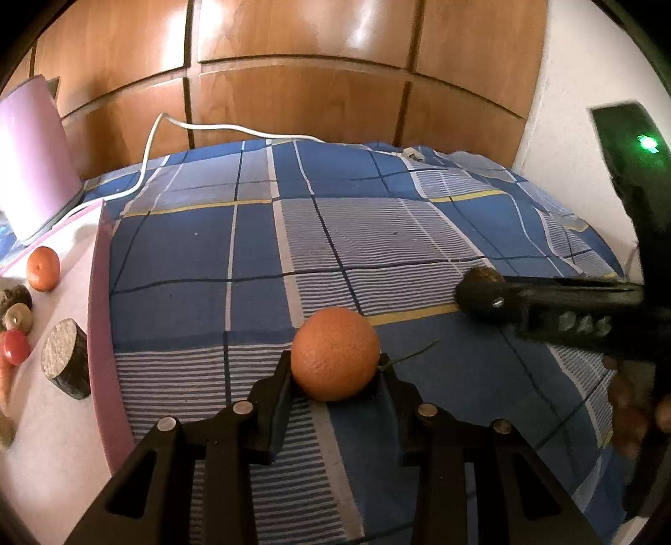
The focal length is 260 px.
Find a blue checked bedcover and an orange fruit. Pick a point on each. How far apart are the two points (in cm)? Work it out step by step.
Blue checked bedcover: at (238, 239), depth ≈ 18.8 cm
Orange fruit: at (336, 347), depth ≈ 9.4 cm
Offset in the image plane ≈ 9.7 cm
Depth offset = 18.8 - 9.4 = 9.4 cm
Distance = √(offset in the image plane² + depth offset²) = √(9.7² + 9.4²) = 13.5 cm
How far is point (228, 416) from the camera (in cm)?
7.0
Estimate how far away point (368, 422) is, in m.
0.103
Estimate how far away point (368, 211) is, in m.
0.237
